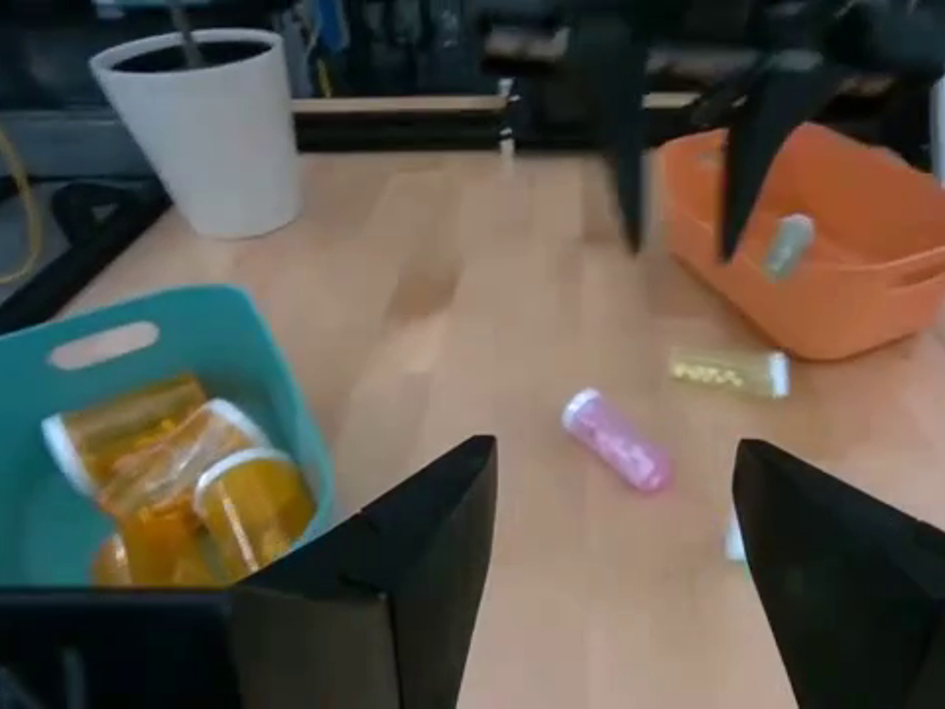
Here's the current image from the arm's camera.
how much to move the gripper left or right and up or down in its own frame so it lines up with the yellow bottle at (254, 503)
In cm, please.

15.0 to the left, then 10.4 down

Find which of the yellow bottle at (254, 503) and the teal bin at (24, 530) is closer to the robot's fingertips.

yellow bottle

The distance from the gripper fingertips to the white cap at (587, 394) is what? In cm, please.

25.0

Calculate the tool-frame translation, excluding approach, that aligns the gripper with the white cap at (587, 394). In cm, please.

0.4 to the right, then 8.5 down

